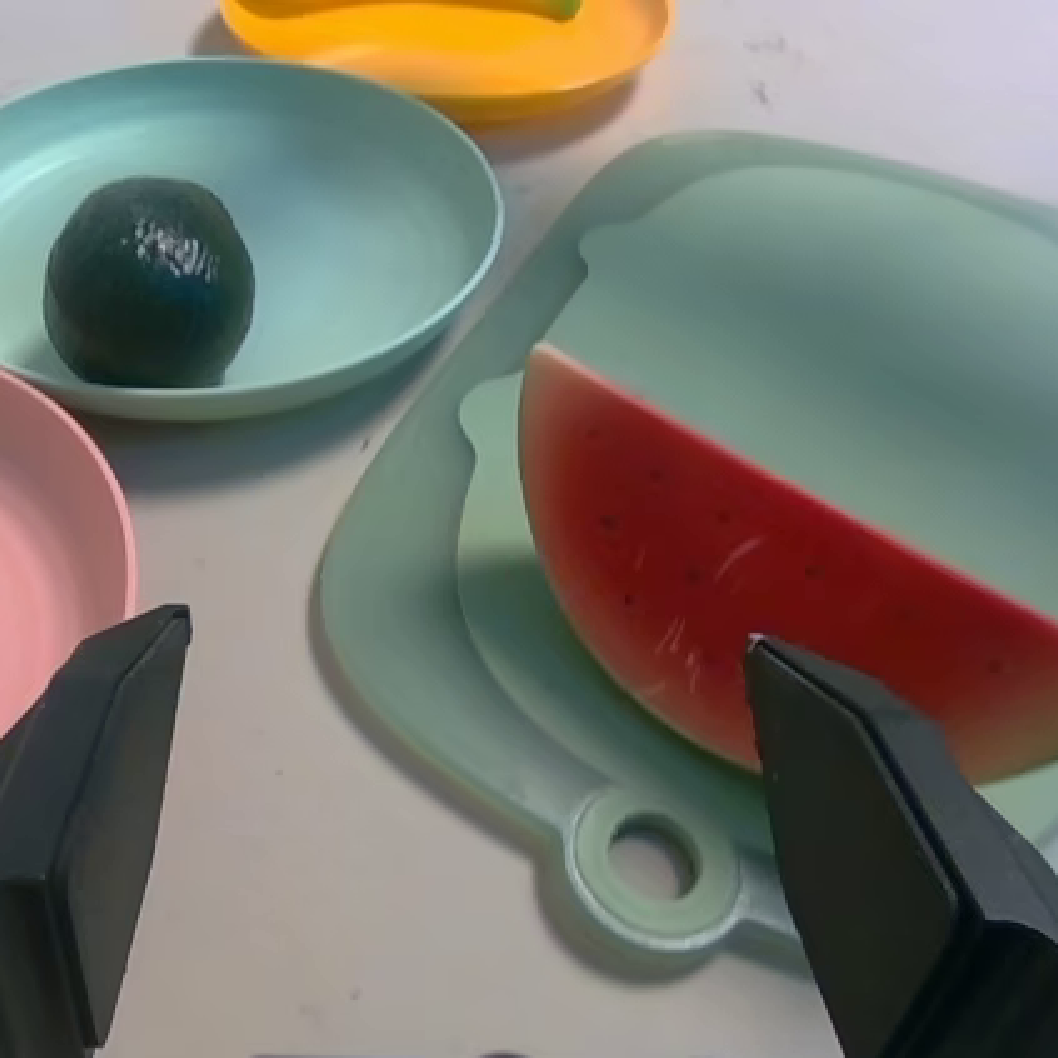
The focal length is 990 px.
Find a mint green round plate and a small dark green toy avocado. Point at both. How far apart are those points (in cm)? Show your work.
Mint green round plate: at (361, 201), depth: about 35.3 cm
Small dark green toy avocado: at (148, 278), depth: about 25.8 cm
Gap across the image: about 8.0 cm
Depth gap = 35.3 - 25.8 = 9.5 cm
Straight-line distance = sqrt(gap across the image^2 + depth gap^2) = sqrt(8.0^2 + 9.5^2) = 12.4 cm
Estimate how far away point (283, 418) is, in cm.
28.6
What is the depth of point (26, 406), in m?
0.252
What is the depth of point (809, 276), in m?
0.331
